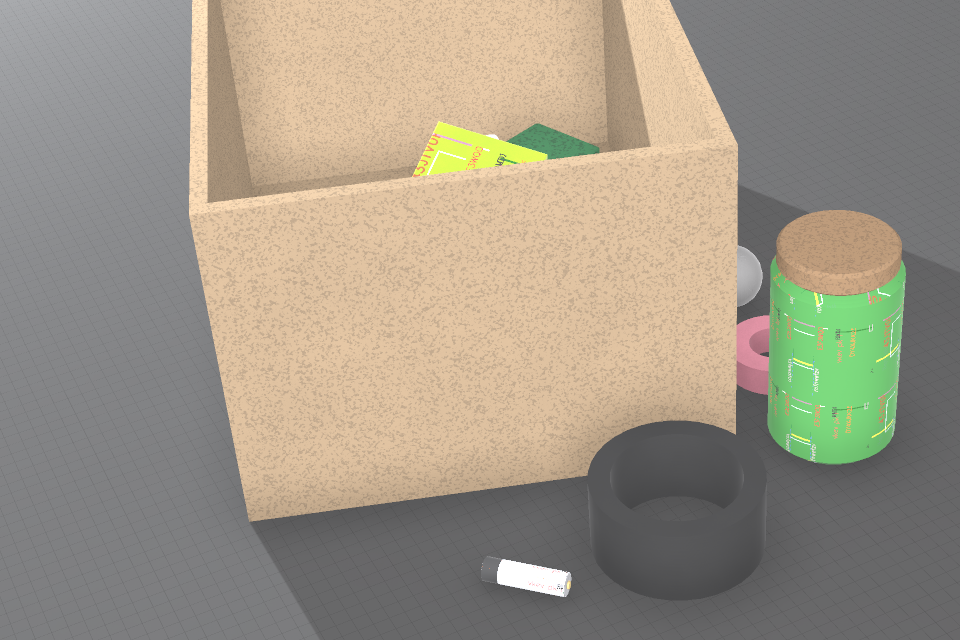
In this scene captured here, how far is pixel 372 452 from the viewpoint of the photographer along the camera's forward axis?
1.100 meters

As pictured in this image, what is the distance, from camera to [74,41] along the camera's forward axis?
1.673 m

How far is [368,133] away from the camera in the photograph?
1.421m

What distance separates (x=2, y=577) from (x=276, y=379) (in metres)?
0.207

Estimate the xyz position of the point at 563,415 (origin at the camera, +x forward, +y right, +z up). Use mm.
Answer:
(1102, 50, -57)

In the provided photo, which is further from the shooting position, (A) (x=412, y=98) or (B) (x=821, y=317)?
(A) (x=412, y=98)

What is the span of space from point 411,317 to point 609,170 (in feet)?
0.464

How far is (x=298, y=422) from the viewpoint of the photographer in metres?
1.081

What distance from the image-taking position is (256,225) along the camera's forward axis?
3.284 ft

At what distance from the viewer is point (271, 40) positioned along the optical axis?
1367mm

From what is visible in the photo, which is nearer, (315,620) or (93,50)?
(315,620)

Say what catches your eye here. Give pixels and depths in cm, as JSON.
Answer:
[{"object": "jar", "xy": [835, 336], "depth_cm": 105.9}]

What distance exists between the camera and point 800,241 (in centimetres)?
107.0

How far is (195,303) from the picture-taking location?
131.5cm

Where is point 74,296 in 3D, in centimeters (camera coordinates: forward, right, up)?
(133.4, -29.3, 1.7)

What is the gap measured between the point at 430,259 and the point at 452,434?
126mm

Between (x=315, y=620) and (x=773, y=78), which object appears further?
(x=773, y=78)

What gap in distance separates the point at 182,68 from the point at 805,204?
57.6 centimetres
